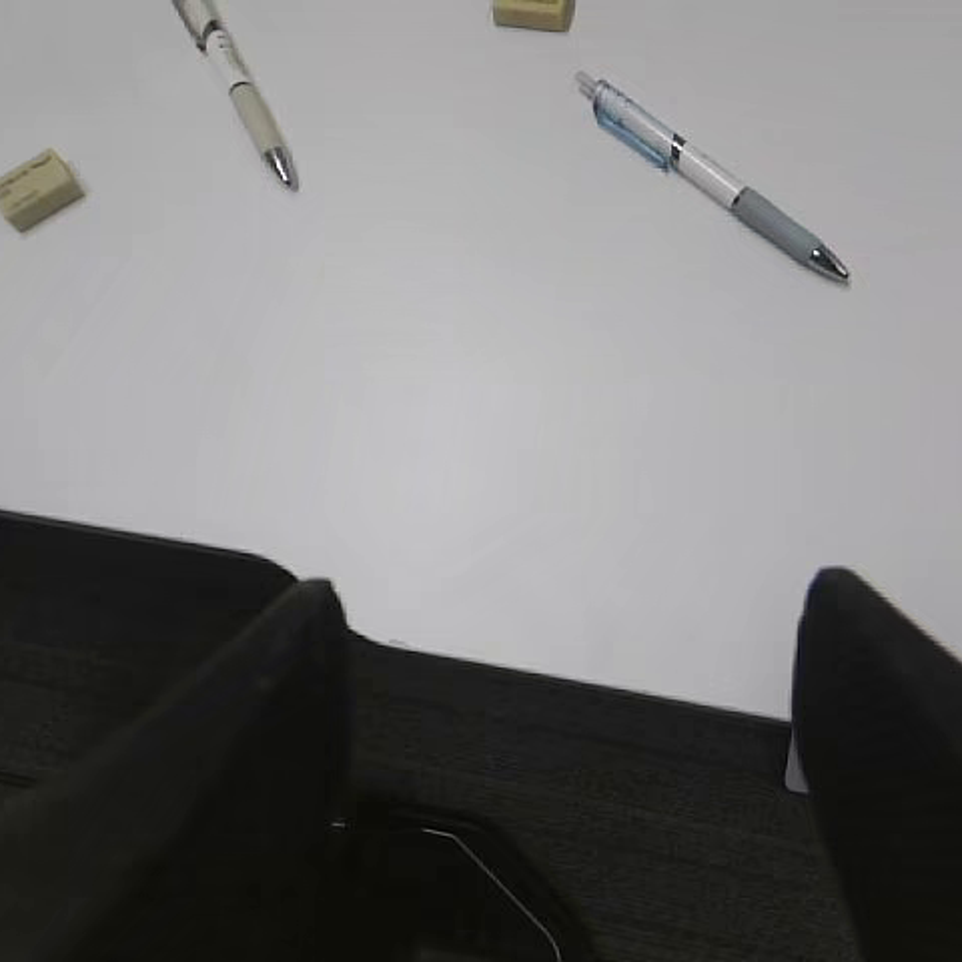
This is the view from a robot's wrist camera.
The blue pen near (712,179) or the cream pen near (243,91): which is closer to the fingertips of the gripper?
blue pen
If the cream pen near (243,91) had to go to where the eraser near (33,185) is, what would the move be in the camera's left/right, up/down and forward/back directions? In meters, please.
left 0.084 / down 0.044 / back 0.012
